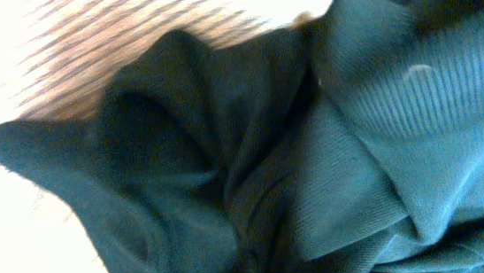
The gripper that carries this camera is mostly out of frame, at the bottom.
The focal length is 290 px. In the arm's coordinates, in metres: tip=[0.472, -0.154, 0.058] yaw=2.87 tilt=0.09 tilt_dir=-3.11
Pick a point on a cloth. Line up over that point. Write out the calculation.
Cloth: pixel (305, 175)
Going straight down, the gripper lands at: (269, 230)
Error right in the image: about 0.013 m
Error up in the image: about 0.020 m
Image right, in the arm's axes = (cos(yaw), sin(yaw)) = (cos(2.87), sin(2.87)) = (-0.963, 0.268)
Image up, in the arm's axes = (-sin(yaw), cos(yaw)) = (-0.268, -0.963)
Move = error right * image right + error up * image up = 0.013 * (-0.963, 0.268) + 0.020 * (-0.268, -0.963) = (-0.018, -0.016) m
Goal = tip + move = (0.472, -0.154) + (-0.018, -0.016) = (0.454, -0.170) m
Distance to move = sqrt((-0.018)^2 + (-0.016)^2) = 0.024 m
Lined up to begin with (within 0.02 m)? 0.024 >= 0.02, so no
